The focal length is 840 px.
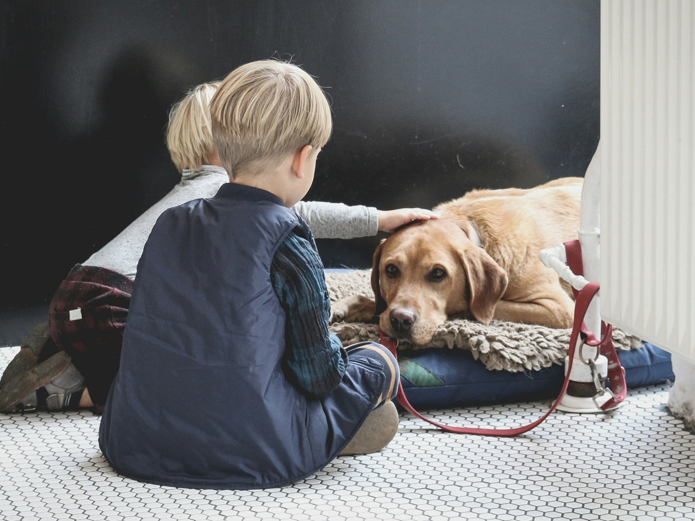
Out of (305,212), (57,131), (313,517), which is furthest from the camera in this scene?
(57,131)

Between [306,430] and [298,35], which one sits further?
[298,35]

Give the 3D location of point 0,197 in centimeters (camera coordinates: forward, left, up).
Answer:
(311, 129, 24)

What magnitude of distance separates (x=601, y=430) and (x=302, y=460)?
2.81ft

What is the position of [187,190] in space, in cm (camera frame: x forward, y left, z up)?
(254, 48, 21)

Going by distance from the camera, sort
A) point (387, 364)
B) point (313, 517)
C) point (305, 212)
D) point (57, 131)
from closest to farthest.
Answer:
point (313, 517) → point (387, 364) → point (305, 212) → point (57, 131)

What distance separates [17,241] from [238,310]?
1.81 m

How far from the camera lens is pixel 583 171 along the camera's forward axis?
3812 millimetres

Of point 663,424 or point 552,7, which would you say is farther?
point 552,7

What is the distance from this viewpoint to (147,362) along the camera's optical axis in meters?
1.71

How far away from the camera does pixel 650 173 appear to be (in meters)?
1.94

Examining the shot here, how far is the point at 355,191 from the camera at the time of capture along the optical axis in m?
3.58

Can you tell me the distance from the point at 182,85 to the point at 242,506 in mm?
2043

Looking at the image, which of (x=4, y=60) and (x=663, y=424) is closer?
(x=663, y=424)

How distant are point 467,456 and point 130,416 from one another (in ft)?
2.64

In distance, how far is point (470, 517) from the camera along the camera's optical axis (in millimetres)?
1645

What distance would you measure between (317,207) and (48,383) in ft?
3.11

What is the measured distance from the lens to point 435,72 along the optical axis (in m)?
3.58

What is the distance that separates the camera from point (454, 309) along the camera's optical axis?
262 centimetres

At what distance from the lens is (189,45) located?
10.7 ft

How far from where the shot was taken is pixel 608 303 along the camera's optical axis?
2183 mm

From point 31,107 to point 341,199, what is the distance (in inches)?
50.2

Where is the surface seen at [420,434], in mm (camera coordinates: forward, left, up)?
(2207, -189, -454)
